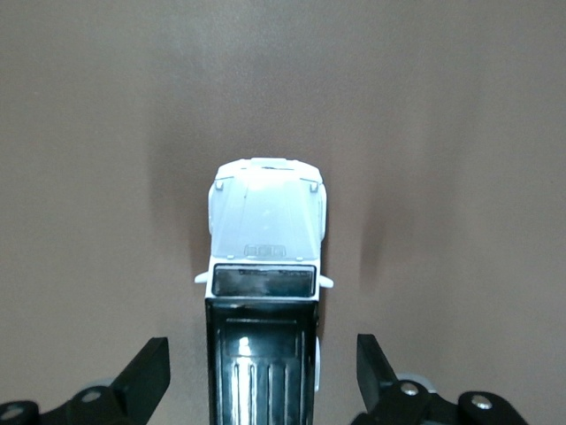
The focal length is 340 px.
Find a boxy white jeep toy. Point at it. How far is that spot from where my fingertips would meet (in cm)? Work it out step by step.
Where the fingertips would meet: at (264, 346), depth: about 16.4 cm
Boxy white jeep toy: at (265, 292), depth: about 13.1 cm
Forward = object depth - fingertip depth = 13.1 - 16.4 = -3.3 cm
Right of the fingertips: about 0.3 cm
Down from the fingertips: about -3.3 cm
Total distance = sqrt(forward^2 + right^2 + down^2) = sqrt((-3.3)^2 + 0.3^2 + (-3.3)^2) = 4.7 cm
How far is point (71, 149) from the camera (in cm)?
16.5
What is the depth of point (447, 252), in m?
0.18
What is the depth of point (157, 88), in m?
0.16
